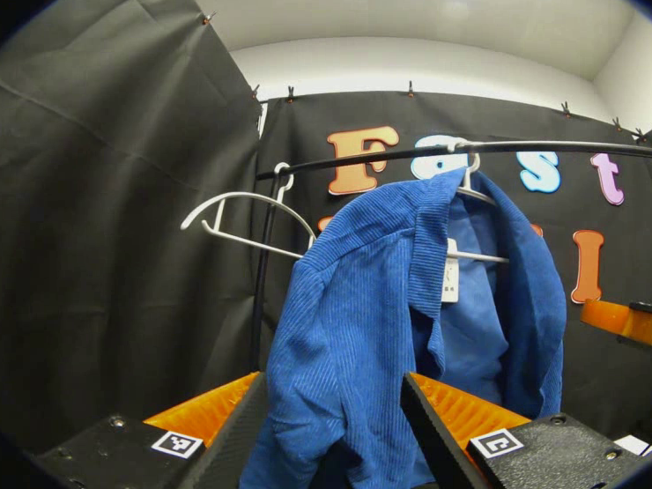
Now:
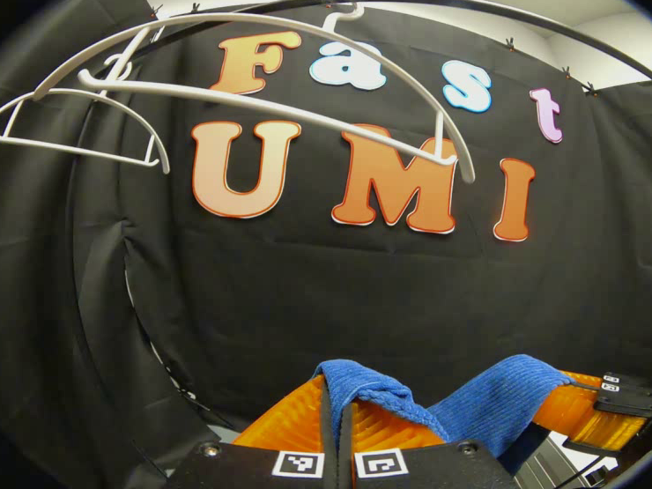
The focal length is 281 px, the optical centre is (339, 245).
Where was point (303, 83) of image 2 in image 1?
[405, 178]
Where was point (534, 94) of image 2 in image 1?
[594, 161]
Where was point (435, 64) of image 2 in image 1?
[511, 152]
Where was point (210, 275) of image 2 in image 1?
hidden
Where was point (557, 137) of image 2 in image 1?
[619, 198]
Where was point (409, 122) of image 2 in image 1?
hidden
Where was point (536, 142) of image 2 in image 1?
[601, 208]
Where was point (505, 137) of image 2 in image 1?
[575, 209]
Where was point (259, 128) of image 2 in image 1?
hidden
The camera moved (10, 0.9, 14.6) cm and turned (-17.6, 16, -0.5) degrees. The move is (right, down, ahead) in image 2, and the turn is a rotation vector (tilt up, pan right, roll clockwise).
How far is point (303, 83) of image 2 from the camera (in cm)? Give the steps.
Match in image 1: (405, 178)
Lens distortion: too large to triangulate
Estimated depth ≈ 71.8 cm
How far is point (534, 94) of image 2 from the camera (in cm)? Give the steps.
Match in image 1: (594, 161)
Lens distortion: too large to triangulate
Estimated depth ≈ 75.5 cm
